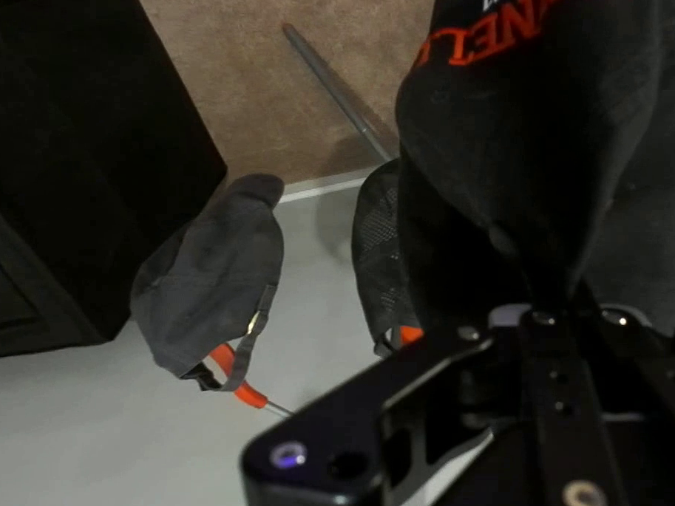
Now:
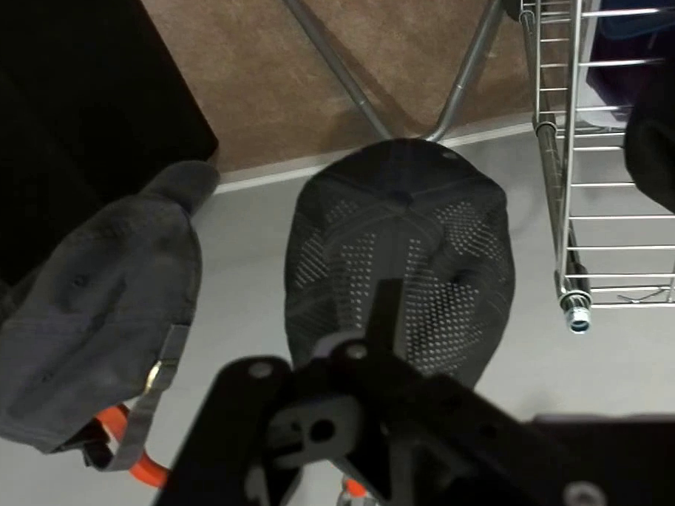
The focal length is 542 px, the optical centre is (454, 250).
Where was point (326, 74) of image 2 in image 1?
[328, 107]
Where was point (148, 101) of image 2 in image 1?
[170, 132]
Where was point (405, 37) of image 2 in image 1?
[398, 73]
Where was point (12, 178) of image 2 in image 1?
[67, 198]
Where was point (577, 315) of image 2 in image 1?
hidden
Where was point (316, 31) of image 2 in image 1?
[322, 69]
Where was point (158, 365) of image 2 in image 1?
[257, 314]
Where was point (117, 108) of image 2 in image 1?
[146, 139]
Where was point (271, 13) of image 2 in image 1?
[280, 54]
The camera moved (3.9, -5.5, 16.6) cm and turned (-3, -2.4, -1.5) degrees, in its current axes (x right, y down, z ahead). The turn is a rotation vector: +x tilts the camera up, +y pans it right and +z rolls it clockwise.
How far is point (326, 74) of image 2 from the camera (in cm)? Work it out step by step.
Match in image 1: (328, 107)
Lens distortion: small
With the camera's turn undone = (328, 107) rotated by (3, 2.4, 1.5) degrees = (354, 75)
Parallax in x = 354 − 326 = 28 px
Pixels from centre = 354 − 454 = -100 px
Depth = (focal length × move right − pixels from centre × move ahead) ÷ parallax = (542 × 3.9 − (-100) × 16.6) ÷ 28 = (2113.8 − (-1660)) ÷ 28 = 3773.8 ÷ 28 = 134.8 cm
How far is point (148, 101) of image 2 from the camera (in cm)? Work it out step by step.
Match in image 1: (170, 132)
Lens distortion: small
With the camera's turn undone = (170, 132) rotated by (3, 2.4, 1.5) degrees = (198, 98)
Parallax in x = 198 − 148 = 50 px
Pixels from centre = 198 − 454 = -256 px
Depth = (focal length × move right − pixels from centre × move ahead) ÷ parallax = (542 × 3.9 − (-256) × 16.6) ÷ 50 = (2113.8 − (-4249.6)) ÷ 50 = 6363.4 ÷ 50 = 127.3 cm
